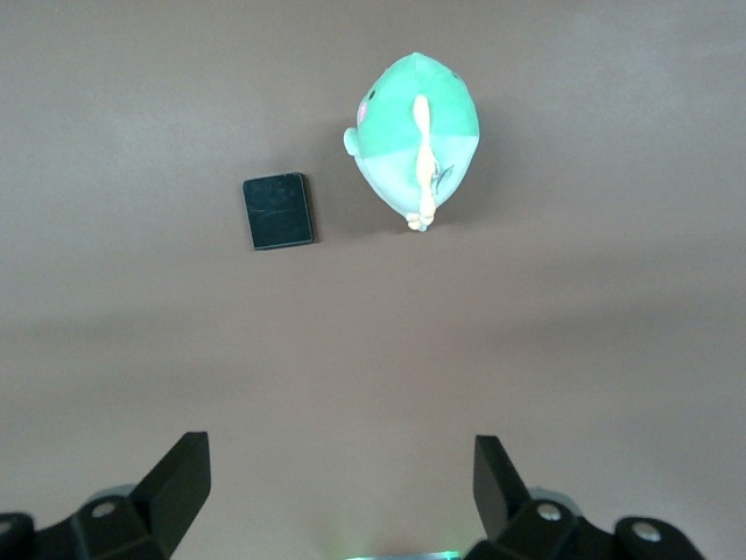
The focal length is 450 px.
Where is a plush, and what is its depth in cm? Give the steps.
Pixel: (413, 140)
Endpoints: (362, 98), (464, 174)
Size in pixels = √((464 − 362)² + (174 − 98)²) = 127 px
Physical size ≈ 10.5 cm
Depth = focal length × physical size ÷ size in pixels = 450 × 10.5 ÷ 127 = 37.2 cm
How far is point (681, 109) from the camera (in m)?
0.51
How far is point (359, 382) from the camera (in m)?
0.59
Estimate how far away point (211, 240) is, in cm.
55.4
